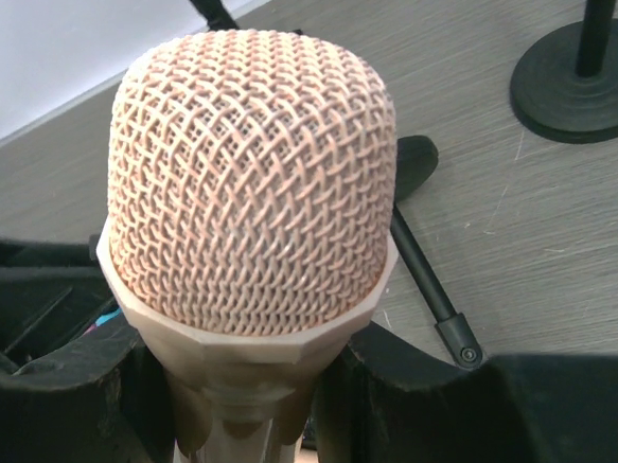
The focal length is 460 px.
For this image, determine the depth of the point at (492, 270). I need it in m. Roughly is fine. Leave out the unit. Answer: 0.39
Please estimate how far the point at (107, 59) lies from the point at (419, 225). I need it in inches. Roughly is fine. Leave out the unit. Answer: 21
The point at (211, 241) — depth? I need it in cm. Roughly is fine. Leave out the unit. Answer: 7
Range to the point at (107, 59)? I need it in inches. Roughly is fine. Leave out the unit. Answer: 26
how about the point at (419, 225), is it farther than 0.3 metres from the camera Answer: yep
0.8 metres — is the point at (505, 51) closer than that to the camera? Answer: yep
